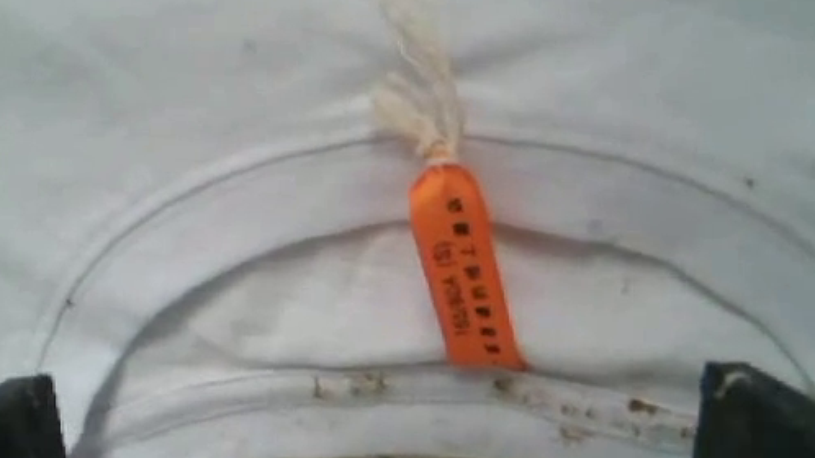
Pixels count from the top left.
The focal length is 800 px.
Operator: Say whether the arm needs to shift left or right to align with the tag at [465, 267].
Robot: That's right.
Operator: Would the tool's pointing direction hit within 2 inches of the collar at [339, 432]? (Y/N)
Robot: Y
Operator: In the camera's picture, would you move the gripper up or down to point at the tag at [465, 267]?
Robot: It's up.
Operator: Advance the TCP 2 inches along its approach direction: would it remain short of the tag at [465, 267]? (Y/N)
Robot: N
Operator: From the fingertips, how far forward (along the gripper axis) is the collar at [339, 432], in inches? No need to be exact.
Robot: About 2 inches, forward only.
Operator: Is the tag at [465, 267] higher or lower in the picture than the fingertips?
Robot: In the picture, the tag at [465, 267] appears higher than the fingertips.
